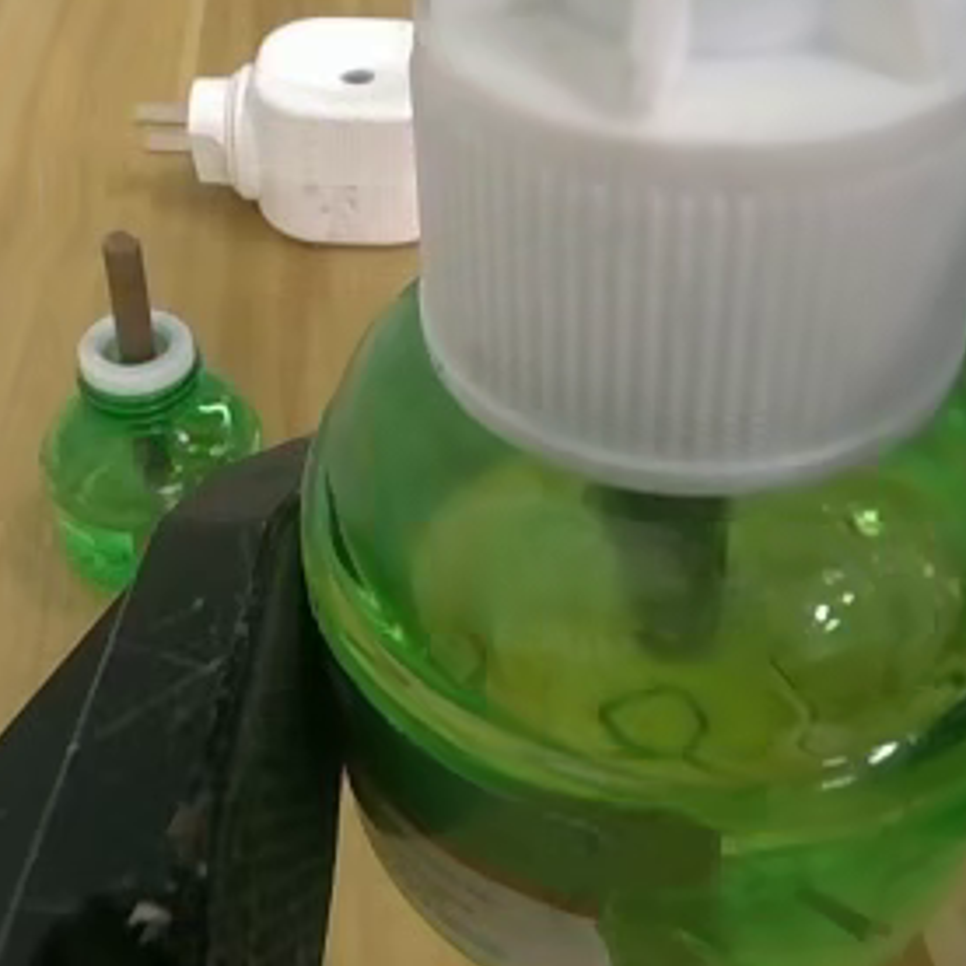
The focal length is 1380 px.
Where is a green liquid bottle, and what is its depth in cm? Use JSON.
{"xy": [141, 432], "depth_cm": 24.7}
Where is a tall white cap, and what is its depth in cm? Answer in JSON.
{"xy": [719, 22], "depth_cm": 5.6}
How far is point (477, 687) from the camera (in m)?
0.07
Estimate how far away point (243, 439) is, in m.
0.27
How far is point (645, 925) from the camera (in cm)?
7.1
